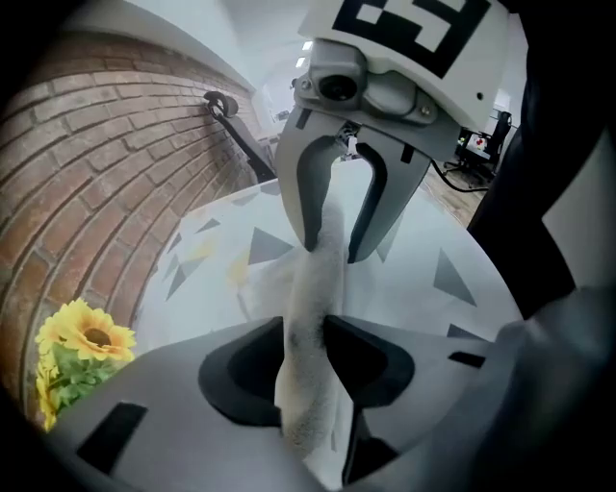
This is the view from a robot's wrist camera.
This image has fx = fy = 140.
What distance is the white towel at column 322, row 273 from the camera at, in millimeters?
123 millimetres, roughly.
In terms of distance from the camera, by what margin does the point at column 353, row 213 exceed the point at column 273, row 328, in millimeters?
Roughly 130 millimetres farther from the camera.
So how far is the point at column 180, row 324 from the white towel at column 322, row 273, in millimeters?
214 millimetres
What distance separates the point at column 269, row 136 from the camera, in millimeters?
Around 1048 millimetres.
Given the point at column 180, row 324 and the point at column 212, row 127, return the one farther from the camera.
The point at column 212, row 127 is further away.
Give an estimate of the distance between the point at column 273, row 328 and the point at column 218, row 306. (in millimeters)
Somewhere around 124 millimetres.
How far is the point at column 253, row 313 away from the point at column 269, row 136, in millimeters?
The distance is about 1381 millimetres.
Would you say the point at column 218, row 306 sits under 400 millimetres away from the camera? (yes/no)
yes
